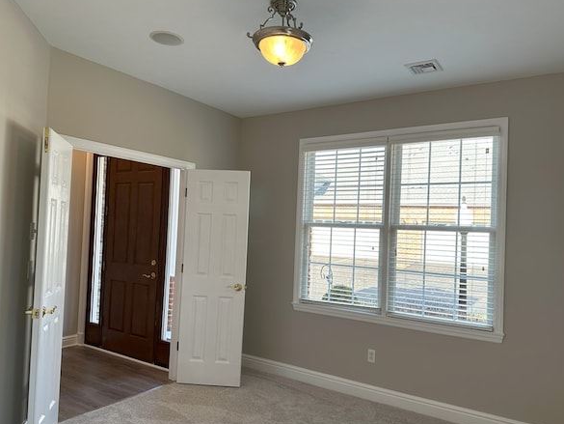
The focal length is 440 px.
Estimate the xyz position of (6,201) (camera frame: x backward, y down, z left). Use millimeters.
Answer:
(-2543, -60, 1577)

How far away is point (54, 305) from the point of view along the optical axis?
2.86 meters

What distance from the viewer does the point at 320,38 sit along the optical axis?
2760 millimetres

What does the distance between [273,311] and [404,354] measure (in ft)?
4.55

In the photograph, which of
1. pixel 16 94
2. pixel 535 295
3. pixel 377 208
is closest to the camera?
pixel 16 94

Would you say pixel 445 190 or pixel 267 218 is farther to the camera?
pixel 267 218

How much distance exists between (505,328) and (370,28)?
236cm

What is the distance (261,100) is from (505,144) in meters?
2.14

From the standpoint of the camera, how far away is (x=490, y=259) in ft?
10.9

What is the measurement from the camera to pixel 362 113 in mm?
4019

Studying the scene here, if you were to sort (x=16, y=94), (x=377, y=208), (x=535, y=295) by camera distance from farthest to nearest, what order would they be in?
(x=377, y=208)
(x=535, y=295)
(x=16, y=94)

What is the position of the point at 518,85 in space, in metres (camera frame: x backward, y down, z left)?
(-3.29, -0.96, -1.79)

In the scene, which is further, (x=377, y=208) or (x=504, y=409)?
(x=377, y=208)

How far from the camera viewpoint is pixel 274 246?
14.7 feet

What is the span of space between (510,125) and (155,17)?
2622 mm

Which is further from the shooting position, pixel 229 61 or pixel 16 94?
pixel 229 61

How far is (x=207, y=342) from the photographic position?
4041 millimetres

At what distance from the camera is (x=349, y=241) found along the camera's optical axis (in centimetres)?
403

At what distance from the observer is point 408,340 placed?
12.0ft

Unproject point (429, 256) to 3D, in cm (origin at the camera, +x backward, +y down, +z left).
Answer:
(-359, 37, -122)

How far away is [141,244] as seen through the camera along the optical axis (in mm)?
4794

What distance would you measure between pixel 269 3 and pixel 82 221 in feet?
13.0

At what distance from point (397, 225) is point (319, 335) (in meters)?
1.29
